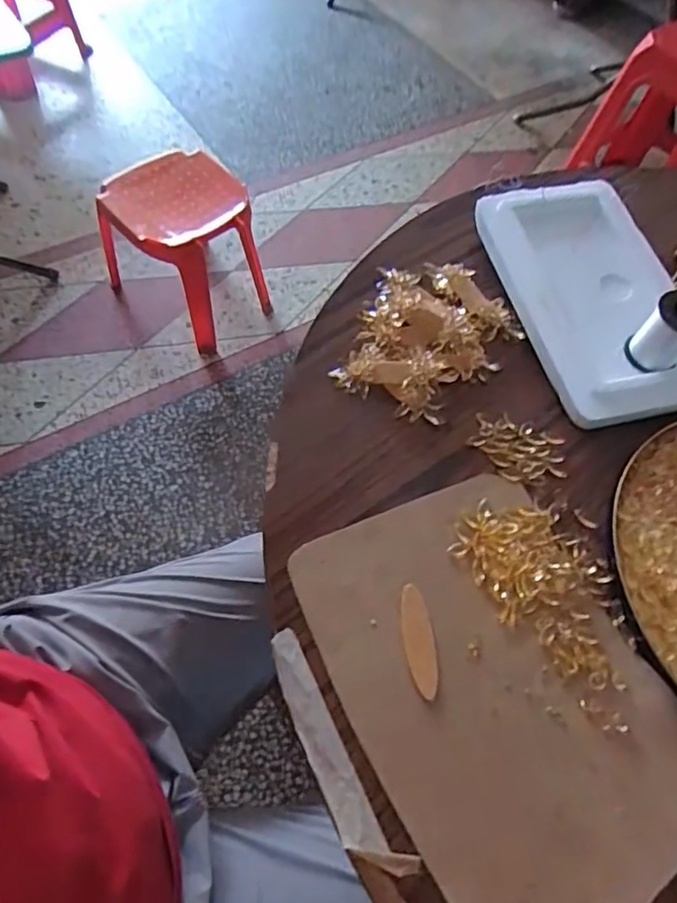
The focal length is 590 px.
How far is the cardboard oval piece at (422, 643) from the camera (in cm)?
38.8
